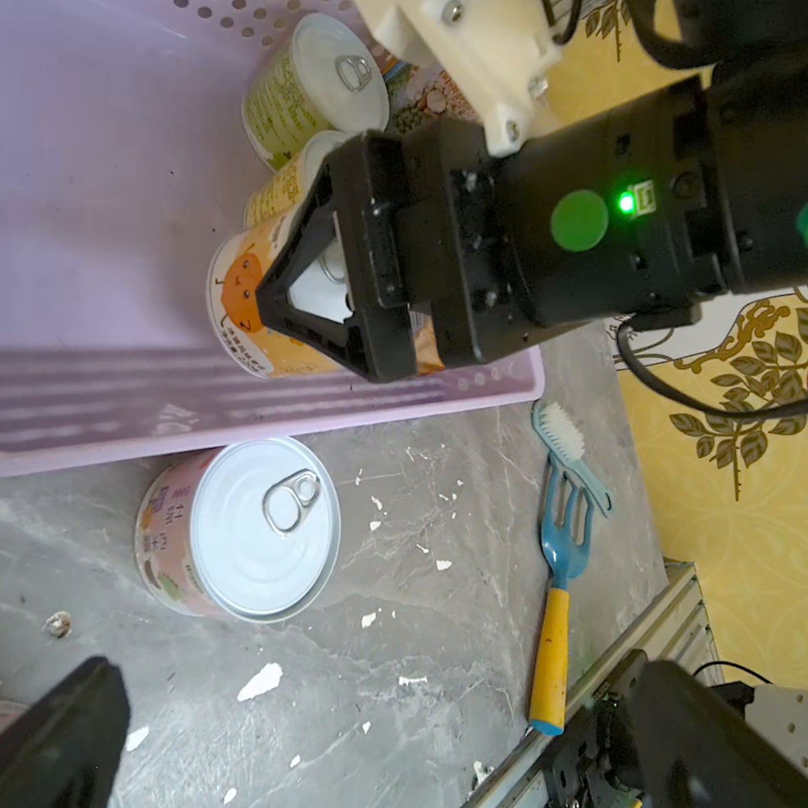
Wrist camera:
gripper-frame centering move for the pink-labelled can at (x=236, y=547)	Left by 5.6 cm; down by 7.0 cm.
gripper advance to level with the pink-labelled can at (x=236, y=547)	10.9 cm.
